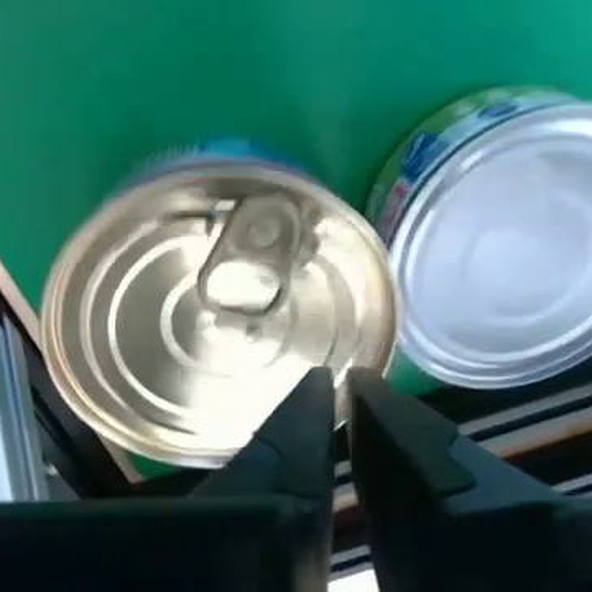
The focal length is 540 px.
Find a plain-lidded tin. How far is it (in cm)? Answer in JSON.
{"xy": [528, 204], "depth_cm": 14.3}
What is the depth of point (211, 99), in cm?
14.4
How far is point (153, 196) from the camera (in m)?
0.118
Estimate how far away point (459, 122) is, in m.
0.140
